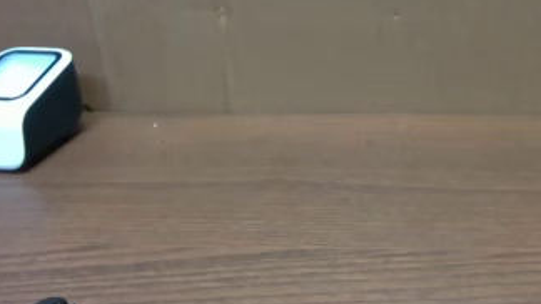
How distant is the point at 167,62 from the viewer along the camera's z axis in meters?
0.65

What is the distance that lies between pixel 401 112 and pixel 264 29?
184mm

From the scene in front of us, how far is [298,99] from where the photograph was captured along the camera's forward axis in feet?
2.11

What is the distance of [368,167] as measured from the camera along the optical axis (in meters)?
0.52

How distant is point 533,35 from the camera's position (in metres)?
0.55

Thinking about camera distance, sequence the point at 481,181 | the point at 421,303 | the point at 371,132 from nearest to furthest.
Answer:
the point at 421,303, the point at 481,181, the point at 371,132

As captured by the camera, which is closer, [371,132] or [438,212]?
[438,212]

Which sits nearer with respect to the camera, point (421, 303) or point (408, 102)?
point (421, 303)

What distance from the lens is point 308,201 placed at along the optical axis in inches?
18.67

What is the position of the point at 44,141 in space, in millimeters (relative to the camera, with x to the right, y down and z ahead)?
(-220, -11, 582)

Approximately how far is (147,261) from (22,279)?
8.5cm

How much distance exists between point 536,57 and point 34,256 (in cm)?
51.8

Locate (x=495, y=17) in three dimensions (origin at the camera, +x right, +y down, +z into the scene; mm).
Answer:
(243, -146, 552)

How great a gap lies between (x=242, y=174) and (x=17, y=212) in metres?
0.19

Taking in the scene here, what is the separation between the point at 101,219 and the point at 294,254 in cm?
17.4

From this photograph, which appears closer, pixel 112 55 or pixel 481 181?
pixel 481 181

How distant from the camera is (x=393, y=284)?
0.37 m

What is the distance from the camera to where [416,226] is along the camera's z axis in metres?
0.42

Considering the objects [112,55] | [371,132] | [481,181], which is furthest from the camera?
[112,55]

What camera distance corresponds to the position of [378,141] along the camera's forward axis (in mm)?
565

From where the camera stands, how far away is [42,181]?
0.55 meters

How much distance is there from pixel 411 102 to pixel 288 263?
0.30 m

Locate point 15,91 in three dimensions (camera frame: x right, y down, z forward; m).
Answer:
(-0.244, -0.060, 0.573)
